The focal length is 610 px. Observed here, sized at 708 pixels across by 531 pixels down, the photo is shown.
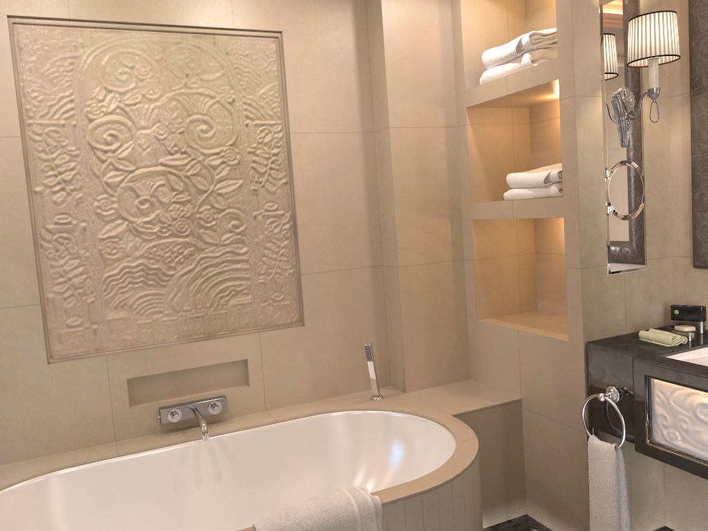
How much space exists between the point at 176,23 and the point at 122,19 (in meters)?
0.21

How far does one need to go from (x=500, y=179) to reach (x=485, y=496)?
57.4 inches

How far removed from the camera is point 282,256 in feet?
9.19

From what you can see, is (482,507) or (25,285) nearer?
(25,285)

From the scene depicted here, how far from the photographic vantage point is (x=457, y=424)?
2448mm

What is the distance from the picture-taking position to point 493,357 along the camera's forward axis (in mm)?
2866

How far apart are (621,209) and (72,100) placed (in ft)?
7.16

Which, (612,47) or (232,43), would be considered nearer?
(612,47)

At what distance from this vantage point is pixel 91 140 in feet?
8.02

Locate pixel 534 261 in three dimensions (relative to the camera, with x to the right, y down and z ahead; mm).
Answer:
(907, -23, 3087)

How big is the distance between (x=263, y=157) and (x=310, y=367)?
98cm

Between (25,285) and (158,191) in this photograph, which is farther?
(158,191)

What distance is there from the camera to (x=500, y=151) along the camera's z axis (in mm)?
2965

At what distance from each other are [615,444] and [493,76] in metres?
1.58

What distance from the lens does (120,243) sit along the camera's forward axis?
8.23 ft

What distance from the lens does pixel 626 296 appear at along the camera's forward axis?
95.2 inches

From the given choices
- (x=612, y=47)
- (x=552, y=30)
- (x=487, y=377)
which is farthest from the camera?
(x=487, y=377)

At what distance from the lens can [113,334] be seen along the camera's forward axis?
251cm

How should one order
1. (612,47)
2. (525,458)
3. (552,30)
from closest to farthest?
1. (612,47)
2. (552,30)
3. (525,458)

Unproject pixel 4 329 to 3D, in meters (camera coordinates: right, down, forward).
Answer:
(-1.33, 0.24, 2.33)

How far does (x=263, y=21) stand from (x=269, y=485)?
1985mm

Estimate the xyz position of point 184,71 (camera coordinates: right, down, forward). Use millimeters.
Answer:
(-713, -814, 2575)

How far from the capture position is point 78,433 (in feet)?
8.06
